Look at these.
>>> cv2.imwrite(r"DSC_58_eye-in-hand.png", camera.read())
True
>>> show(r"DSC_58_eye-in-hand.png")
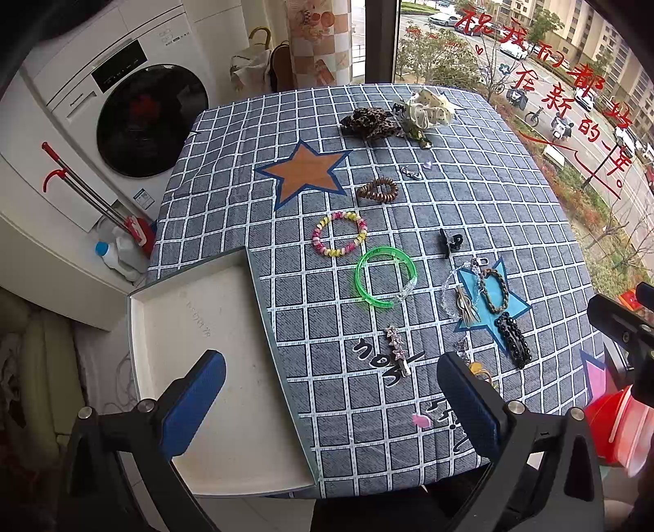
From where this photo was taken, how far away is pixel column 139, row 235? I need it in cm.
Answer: 79.6
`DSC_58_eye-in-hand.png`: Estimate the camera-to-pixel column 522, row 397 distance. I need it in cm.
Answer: 23.7
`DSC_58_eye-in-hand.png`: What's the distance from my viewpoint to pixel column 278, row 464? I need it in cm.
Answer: 23.5
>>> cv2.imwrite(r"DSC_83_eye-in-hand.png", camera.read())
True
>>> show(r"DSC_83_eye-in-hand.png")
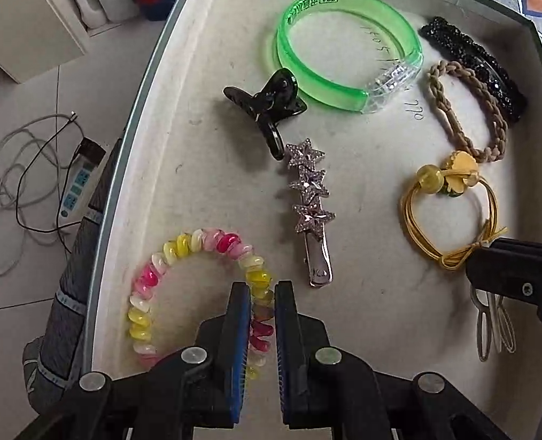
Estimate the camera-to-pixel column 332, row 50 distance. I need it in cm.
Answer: 15.7
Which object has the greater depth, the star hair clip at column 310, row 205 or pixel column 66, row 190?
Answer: pixel column 66, row 190
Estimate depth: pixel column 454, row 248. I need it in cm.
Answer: 14.1
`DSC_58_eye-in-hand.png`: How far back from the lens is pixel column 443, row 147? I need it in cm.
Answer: 39.0
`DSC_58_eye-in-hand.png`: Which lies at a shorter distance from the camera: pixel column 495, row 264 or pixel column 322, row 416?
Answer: pixel column 322, row 416
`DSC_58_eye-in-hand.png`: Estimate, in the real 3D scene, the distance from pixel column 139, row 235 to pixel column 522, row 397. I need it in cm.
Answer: 121.3
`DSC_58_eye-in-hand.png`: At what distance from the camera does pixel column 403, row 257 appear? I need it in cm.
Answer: 30.9
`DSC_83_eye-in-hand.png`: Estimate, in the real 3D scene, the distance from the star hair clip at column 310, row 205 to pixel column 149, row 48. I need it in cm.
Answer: 88.0
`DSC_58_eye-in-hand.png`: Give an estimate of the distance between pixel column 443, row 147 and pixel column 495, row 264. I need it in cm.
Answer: 24.0
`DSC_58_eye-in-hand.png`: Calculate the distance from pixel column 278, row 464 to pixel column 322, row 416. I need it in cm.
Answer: 8.3
